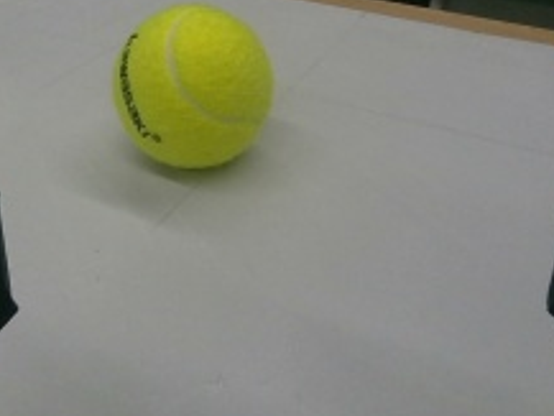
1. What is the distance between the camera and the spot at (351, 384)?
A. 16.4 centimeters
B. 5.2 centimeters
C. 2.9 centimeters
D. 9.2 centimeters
A. 16.4 centimeters
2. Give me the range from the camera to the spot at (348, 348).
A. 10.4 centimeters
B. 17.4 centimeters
B. 17.4 centimeters
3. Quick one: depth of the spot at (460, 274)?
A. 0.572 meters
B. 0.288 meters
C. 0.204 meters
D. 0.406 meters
C. 0.204 meters
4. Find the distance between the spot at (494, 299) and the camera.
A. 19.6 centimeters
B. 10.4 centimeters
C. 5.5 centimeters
A. 19.6 centimeters
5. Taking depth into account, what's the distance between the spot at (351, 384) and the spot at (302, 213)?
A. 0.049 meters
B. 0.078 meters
B. 0.078 meters
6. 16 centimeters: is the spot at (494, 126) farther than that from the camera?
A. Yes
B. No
A. Yes
